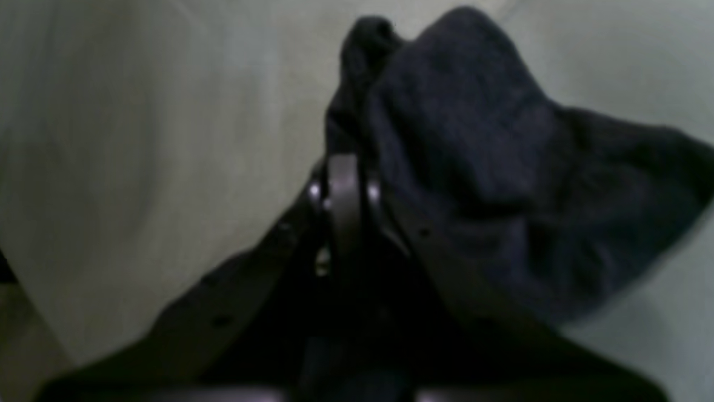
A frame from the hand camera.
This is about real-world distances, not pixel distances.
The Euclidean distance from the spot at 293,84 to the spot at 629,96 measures 20.5 centimeters.
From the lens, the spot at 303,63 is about 22.6 centimeters away.
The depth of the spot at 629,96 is 19.4 centimeters.
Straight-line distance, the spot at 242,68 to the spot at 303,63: 4.3 centimeters.
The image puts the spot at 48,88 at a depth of 25.2 centimeters.
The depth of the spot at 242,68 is 23.2 centimeters.
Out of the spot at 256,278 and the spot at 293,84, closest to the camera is the spot at 256,278.
